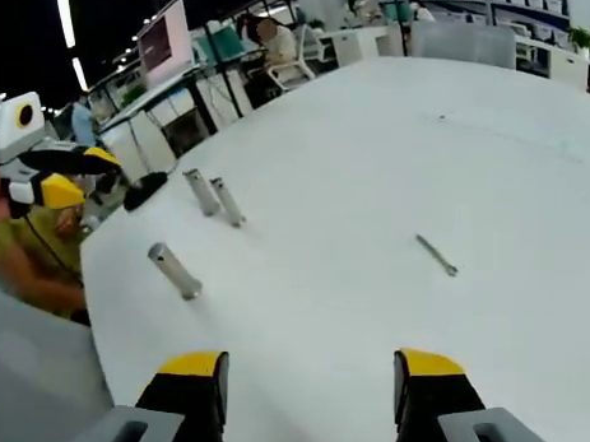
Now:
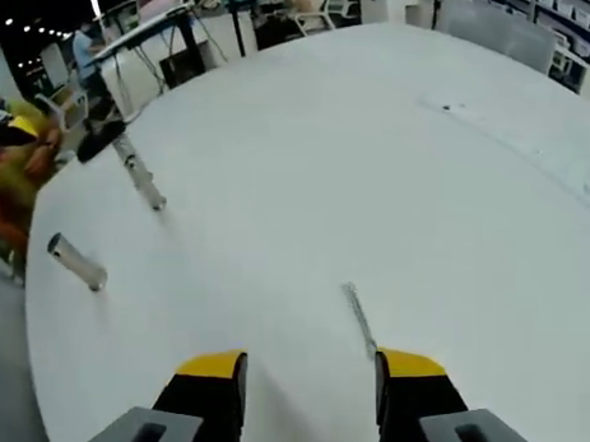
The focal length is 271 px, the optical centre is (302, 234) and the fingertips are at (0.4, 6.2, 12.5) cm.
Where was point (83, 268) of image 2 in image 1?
[183, 273]
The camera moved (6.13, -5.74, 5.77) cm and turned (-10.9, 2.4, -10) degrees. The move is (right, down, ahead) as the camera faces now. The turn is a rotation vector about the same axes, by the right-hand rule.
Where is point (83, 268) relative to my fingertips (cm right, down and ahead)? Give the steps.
Same point in image 1: (183, 273)
Lens distortion: too large to triangulate
Depth by eye ≈ 16.8 cm
Right of the camera ≈ -18.2 cm
Down from the camera ≈ 2.8 cm
From the fingertips = (right, down, depth) - fingertips = (-18.2, 2.8, 16.8) - (0.4, 6.2, 12.5) = (-18.6, -3.4, 4.3) cm
Between the fingers? no
